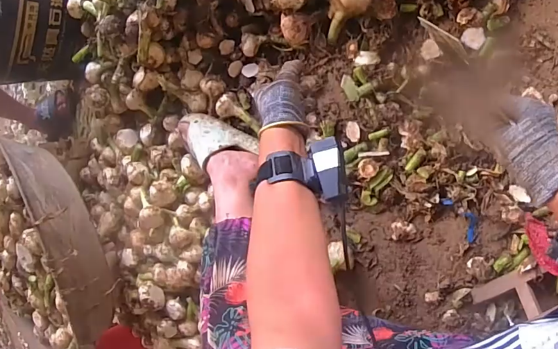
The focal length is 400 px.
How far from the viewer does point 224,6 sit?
0.72 m

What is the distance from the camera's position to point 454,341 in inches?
18.52

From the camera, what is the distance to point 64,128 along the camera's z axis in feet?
3.73

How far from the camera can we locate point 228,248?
0.60m

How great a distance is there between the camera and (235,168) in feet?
2.34

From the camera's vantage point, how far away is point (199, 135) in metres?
0.74

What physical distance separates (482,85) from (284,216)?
14.91 inches

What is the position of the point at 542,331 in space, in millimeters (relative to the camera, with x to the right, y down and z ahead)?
(204, 145, 262)

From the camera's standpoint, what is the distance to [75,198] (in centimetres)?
81.1

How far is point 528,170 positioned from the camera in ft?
0.93

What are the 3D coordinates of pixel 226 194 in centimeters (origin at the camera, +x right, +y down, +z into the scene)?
(-9.3, 3.6, 68.7)

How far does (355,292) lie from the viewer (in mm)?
754

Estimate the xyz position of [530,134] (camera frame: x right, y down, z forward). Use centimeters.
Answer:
(21.0, -3.0, 28.3)
